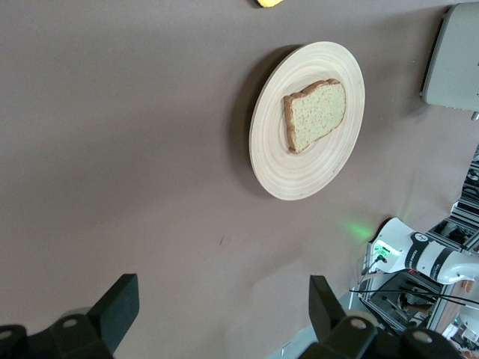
Q: Sideways move to line up with the plate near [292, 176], please. Round it.
A: Just about 11 centimetres to the right.
Q: How far is the plate in front of your fingers, counting only the direction they point? Round it.
A: Around 43 centimetres forward.
